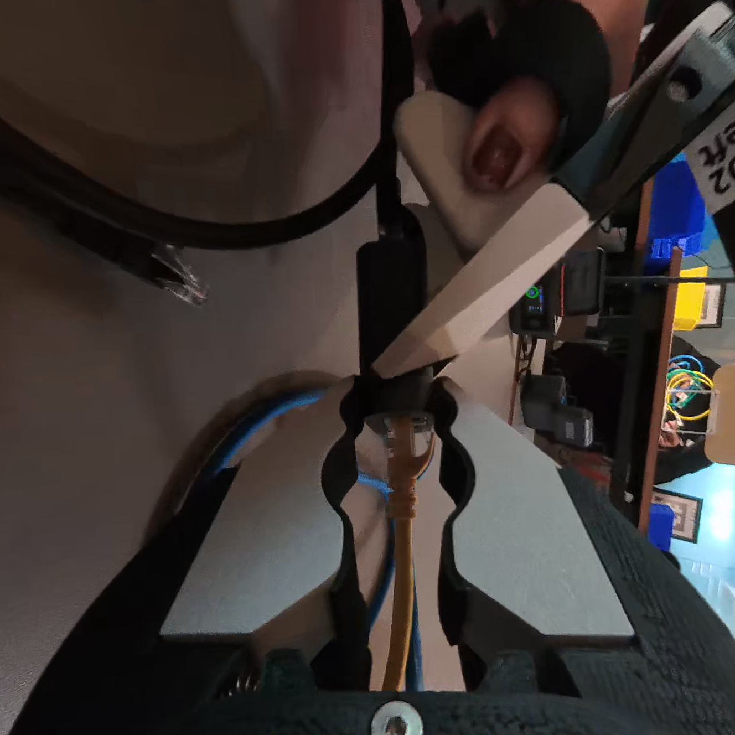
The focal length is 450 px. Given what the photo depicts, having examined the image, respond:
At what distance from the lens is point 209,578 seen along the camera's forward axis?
7.0 centimetres

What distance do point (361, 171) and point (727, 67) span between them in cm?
13.3

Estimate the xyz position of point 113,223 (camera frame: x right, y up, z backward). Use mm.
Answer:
(-67, 37, -130)

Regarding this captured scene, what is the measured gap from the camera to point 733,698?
48mm

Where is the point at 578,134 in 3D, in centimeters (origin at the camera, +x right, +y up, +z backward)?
(5.5, 5.9, -12.0)

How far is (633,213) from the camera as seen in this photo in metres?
1.687

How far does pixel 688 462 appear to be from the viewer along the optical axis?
6.553 ft

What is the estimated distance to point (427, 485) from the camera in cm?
33.6

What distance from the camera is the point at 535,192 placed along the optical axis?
0.367 feet

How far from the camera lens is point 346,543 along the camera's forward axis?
7.5cm

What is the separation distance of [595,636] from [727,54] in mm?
141

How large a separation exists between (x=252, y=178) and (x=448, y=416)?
0.120m

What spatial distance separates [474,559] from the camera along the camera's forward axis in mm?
70

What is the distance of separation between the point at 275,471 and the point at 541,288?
1.407 ft

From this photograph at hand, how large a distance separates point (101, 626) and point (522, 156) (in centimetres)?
13.3

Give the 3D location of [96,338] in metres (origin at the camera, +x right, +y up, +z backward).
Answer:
(-0.075, 0.006, -0.132)

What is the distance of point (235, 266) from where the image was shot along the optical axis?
0.173 meters
